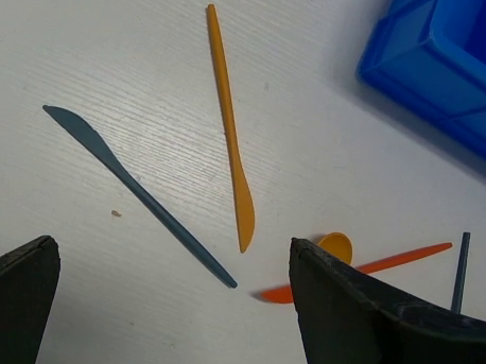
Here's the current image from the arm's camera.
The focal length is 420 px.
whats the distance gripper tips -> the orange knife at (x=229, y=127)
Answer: 18.6cm
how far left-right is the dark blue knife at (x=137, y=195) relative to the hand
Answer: left by 3.1cm
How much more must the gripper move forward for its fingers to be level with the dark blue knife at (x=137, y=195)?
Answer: 11.1cm
